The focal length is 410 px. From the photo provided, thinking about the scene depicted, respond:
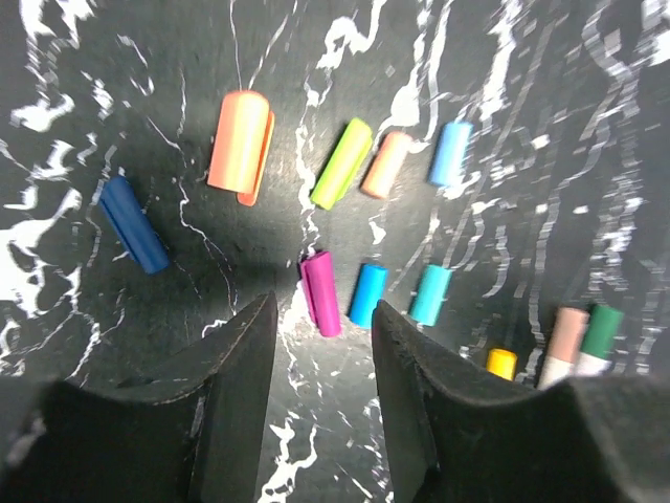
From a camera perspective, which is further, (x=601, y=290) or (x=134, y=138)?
(x=601, y=290)

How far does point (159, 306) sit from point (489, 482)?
168 millimetres

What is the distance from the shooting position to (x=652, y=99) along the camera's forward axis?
9.02 inches

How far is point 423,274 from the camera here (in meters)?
0.216

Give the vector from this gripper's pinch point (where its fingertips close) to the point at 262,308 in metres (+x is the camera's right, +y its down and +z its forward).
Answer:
(-0.018, -0.002, -0.022)

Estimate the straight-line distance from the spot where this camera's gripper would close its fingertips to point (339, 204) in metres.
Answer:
0.066

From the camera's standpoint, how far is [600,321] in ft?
0.795

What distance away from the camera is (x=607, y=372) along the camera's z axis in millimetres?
261

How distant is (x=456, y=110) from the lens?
204 millimetres

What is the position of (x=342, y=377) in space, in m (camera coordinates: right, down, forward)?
(0.008, 0.065, 0.217)

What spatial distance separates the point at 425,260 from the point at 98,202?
6.17 inches

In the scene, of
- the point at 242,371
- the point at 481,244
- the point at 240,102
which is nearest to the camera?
the point at 242,371

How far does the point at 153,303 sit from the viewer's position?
18.8 cm

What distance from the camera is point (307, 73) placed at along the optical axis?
0.604ft

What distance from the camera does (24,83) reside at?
6.31 inches

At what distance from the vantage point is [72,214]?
173mm

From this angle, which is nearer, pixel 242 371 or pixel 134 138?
pixel 242 371

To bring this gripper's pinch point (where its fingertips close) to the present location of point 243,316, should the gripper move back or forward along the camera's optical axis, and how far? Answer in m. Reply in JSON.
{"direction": "back", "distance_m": 0.030}

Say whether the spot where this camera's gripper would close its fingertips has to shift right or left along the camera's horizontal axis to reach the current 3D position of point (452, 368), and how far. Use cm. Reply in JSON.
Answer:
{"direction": "right", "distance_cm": 2.7}

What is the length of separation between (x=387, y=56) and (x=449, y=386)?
0.545ft

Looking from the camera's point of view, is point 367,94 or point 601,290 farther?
point 601,290

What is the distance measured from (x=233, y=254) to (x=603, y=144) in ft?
0.691

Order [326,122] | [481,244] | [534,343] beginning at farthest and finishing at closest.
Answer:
1. [534,343]
2. [481,244]
3. [326,122]

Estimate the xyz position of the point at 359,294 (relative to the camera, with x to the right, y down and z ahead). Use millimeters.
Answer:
(16, 20, 204)

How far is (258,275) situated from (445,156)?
0.351 feet

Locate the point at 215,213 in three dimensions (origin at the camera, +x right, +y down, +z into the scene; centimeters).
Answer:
(-5.1, -1.9, 18.6)

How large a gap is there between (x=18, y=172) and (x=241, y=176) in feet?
0.300
